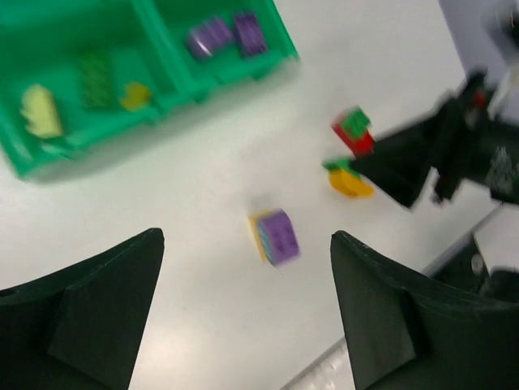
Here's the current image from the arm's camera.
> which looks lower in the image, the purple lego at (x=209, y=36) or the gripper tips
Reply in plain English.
The gripper tips are lower in the image.
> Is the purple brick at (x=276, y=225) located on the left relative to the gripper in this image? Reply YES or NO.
NO
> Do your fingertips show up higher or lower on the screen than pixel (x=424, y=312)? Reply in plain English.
In the camera image, the fingertips appear higher than pixel (x=424, y=312).
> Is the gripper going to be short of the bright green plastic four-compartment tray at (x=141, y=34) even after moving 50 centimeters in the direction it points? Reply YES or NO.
NO
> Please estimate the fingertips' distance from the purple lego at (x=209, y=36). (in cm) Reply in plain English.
The straight-line distance between the gripper tips and the purple lego at (x=209, y=36) is 31.7 centimeters.
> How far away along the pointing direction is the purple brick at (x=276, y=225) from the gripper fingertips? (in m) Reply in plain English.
Ignoring sideways offset, the purple brick at (x=276, y=225) is ahead of the fingertips along the gripper's axis by 0.131 meters.
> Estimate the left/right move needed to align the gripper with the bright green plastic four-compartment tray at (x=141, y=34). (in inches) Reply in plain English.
The side-to-side move that centers the gripper on the bright green plastic four-compartment tray at (x=141, y=34) is 4.5 inches to the left.
